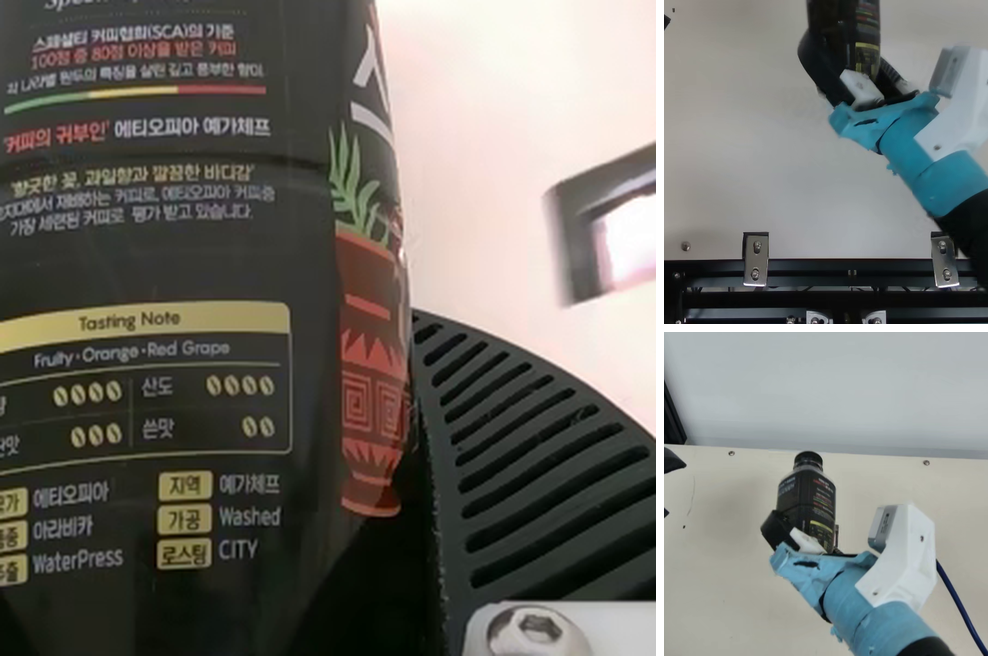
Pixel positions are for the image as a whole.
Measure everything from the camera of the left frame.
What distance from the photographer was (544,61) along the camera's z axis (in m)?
0.36

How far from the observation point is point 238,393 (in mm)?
85

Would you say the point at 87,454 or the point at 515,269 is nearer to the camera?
the point at 87,454

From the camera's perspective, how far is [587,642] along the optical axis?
6.4 centimetres

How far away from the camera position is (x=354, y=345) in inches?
3.64

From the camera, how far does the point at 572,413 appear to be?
9.5 centimetres

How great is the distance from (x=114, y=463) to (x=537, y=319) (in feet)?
0.84

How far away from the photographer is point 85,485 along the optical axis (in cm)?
8.2

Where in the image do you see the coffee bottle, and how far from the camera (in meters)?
(173,293), 0.087 meters

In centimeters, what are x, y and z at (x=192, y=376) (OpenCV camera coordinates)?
(-1.4, 0.5, 8.5)

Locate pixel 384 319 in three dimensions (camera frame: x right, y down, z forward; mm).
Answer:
(6, -1, 97)

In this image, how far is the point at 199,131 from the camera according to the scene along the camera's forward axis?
9.2cm

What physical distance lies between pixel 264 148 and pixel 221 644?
5.1cm

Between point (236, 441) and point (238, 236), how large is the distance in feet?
0.07

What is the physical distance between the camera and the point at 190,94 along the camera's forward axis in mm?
93

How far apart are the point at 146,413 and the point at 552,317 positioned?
0.25m

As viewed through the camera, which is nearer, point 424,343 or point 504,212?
point 424,343

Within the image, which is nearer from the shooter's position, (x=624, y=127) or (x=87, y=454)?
(x=87, y=454)
